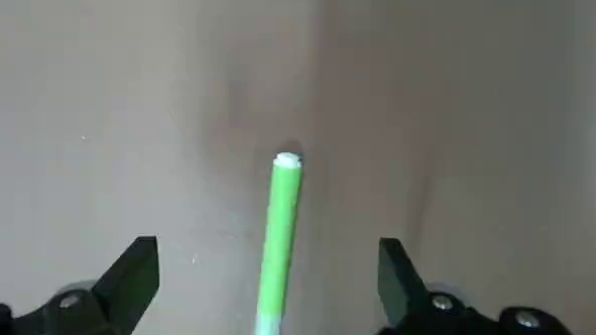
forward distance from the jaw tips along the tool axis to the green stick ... 4.2 cm
